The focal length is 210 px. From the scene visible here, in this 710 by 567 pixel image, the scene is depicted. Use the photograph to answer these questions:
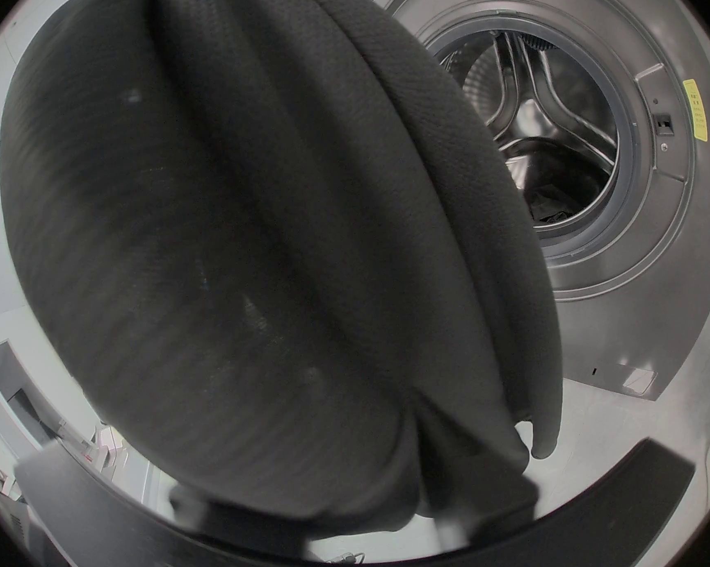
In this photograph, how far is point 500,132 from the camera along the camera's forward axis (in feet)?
1.197

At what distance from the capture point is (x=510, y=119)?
32.3 cm

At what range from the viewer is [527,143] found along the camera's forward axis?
0.342m

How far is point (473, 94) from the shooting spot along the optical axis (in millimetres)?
341

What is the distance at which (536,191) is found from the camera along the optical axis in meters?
0.395
